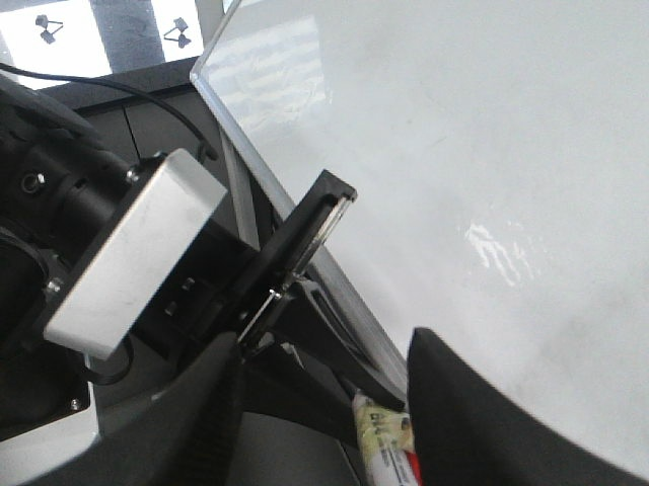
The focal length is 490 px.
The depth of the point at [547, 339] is 0.280 m.
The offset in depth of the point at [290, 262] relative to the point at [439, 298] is -0.107 m.
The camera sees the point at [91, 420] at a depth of 0.433 m.
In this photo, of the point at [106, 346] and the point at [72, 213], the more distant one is the point at [72, 213].
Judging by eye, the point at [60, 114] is 0.241 m from the camera.
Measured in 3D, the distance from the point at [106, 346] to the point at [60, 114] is 0.134 m.
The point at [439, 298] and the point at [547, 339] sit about 0.075 m from each other.
